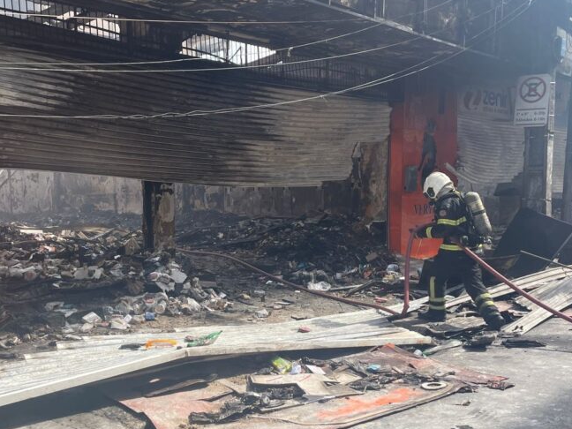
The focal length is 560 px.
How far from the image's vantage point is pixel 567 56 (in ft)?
52.7

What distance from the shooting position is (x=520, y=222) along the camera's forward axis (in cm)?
1037

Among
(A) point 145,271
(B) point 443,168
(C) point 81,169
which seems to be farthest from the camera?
(B) point 443,168

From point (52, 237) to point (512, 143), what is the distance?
11.6m

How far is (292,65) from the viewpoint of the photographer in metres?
9.88

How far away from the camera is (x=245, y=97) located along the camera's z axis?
8.62 meters

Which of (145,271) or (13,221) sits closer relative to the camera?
(145,271)

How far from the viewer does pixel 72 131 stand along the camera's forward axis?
646 centimetres

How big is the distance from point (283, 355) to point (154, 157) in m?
3.30

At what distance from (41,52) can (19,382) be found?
158 inches

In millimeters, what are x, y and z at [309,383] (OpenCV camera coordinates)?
(199, 1500, 5031)

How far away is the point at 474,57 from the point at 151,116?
23.9 ft

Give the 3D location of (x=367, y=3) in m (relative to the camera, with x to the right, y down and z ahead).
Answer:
(1.17, -3.06, 8.38)

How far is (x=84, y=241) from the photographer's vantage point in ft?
39.0

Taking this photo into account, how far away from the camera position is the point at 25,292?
7.43 metres

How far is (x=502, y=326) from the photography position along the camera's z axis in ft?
23.7

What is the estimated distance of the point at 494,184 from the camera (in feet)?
48.4

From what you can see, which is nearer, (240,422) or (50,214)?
(240,422)

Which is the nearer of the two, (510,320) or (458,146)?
(510,320)

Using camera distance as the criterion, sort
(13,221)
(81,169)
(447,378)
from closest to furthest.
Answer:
(447,378)
(81,169)
(13,221)

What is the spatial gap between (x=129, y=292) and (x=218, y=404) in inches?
144

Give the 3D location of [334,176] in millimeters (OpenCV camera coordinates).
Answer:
(934, -750, 11176)

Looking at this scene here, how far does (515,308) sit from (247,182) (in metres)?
4.20
